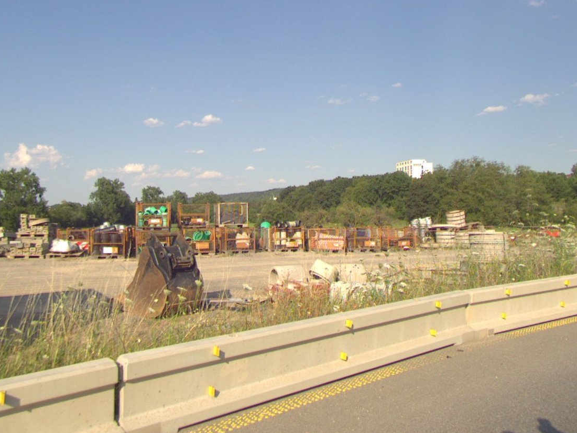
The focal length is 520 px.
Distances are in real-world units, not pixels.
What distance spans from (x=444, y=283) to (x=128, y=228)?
14.2 meters

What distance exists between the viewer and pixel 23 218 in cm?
1928

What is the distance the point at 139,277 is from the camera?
794 centimetres

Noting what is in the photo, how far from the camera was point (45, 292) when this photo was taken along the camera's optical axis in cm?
987

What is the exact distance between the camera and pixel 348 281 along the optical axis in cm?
882

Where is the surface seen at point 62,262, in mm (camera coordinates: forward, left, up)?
(15973, 7187, -1434)

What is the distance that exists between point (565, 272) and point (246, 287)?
18.3 feet

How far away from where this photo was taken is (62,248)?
58.9 feet

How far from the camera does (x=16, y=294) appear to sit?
9.65 meters

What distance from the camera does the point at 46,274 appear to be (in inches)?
497

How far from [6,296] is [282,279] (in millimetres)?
5229

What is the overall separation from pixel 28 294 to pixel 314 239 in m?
13.3

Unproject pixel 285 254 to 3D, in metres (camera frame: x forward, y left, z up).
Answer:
(19.37, 0.14, -1.35)

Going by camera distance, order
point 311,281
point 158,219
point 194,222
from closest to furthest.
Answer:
point 311,281 < point 158,219 < point 194,222

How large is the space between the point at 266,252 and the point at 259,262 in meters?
4.16

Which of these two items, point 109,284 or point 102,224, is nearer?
point 109,284

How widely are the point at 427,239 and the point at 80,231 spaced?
1492 centimetres

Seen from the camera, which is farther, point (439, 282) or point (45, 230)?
point (45, 230)

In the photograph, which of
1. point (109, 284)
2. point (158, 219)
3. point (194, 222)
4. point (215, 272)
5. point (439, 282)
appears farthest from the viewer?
point (194, 222)

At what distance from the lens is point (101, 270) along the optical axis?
14009 mm

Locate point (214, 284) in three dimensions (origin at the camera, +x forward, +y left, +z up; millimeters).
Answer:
(11057, 1594, -1404)

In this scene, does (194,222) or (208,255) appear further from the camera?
(194,222)

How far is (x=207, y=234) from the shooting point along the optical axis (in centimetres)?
1988
